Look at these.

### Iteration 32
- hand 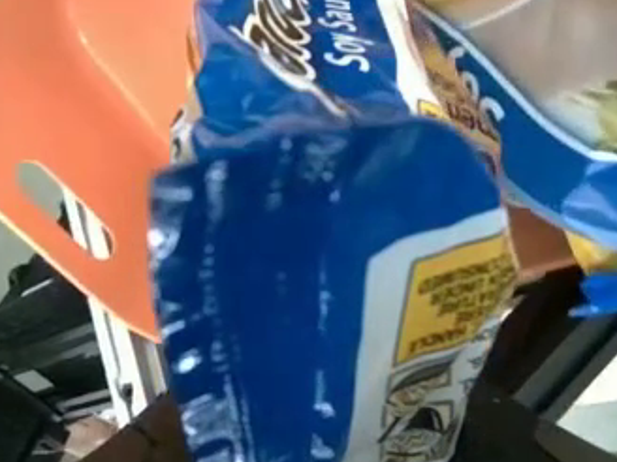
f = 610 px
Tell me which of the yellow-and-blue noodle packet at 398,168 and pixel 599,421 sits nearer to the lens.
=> yellow-and-blue noodle packet at 398,168

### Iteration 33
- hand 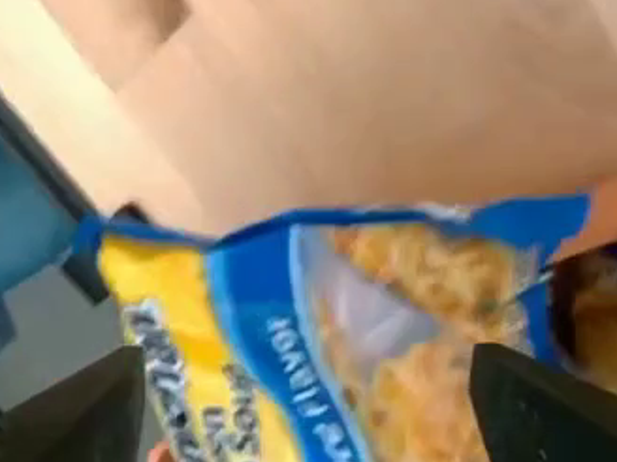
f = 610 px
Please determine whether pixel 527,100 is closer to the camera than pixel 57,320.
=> Yes.
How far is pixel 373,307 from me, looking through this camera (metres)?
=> 0.125
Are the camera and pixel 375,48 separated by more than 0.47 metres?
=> No.

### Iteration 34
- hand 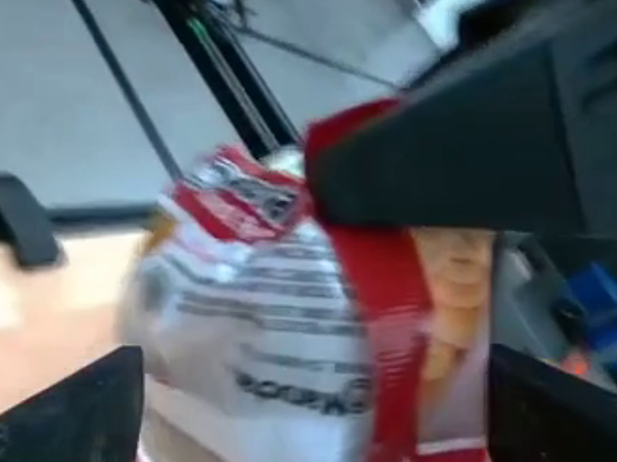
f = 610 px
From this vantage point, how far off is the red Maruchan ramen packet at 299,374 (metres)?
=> 0.094
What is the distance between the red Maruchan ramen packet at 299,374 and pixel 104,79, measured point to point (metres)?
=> 2.083
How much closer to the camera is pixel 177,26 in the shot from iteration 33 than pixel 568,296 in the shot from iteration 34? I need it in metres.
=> 2.951
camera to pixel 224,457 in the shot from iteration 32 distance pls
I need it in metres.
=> 0.059
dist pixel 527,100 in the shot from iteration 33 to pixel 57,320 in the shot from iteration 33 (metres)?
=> 1.316
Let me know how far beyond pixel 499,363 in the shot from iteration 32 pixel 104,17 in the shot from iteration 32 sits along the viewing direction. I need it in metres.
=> 0.068
